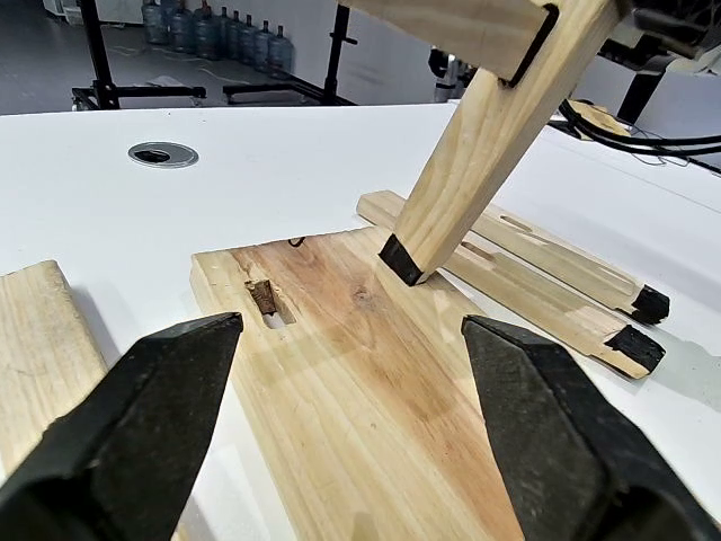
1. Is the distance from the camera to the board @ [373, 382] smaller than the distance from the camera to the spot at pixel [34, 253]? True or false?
true
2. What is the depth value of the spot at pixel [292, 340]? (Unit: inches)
I'd estimate 6.5 inches.
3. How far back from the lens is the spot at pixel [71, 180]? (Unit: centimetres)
It's 27.2 centimetres away.
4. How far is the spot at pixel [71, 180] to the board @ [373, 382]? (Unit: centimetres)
Approximately 29.3 centimetres.
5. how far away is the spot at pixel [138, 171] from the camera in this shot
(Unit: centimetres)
Roughly 30.0 centimetres.
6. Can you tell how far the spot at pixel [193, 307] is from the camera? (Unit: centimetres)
20.4 centimetres or so.
